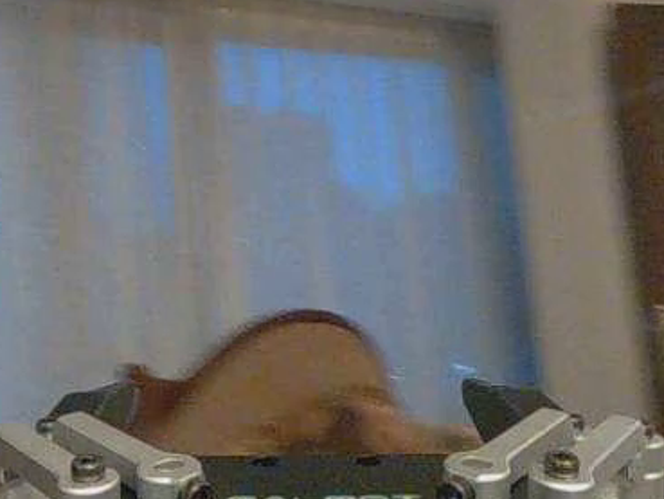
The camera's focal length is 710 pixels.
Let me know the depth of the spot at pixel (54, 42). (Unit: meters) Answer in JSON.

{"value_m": 2.48}

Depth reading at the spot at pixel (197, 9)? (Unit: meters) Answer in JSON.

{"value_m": 2.82}

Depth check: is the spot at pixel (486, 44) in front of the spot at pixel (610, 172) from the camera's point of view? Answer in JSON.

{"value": false}

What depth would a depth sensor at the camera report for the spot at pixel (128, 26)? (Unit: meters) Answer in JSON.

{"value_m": 2.63}

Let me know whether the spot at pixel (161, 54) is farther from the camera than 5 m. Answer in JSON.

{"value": false}

